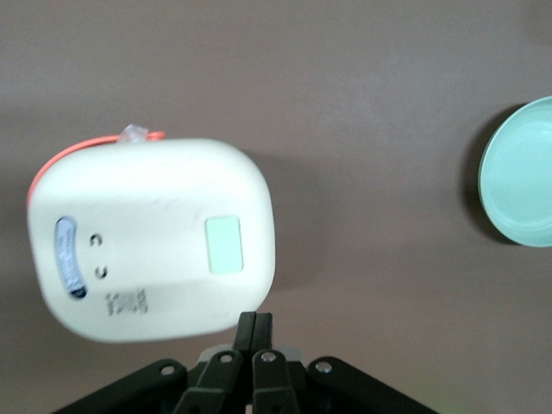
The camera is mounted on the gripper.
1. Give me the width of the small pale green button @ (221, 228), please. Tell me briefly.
0.025 metres wide.
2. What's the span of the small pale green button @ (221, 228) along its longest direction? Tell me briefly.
around 0.045 metres
